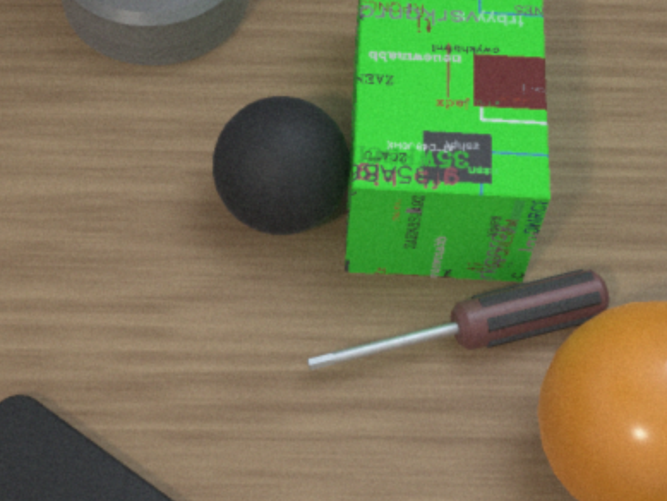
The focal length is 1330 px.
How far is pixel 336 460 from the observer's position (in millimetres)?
514

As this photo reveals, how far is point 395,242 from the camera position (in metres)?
0.54

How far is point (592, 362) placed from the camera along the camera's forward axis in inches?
18.32

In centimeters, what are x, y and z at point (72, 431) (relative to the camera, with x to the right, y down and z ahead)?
(-10.0, 7.0, 50.7)

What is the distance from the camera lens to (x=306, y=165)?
523 mm

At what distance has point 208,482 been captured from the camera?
507 millimetres

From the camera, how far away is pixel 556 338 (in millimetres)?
546

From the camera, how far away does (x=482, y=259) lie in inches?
21.41

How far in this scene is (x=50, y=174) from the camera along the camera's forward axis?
1.894ft

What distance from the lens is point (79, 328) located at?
21.23 inches
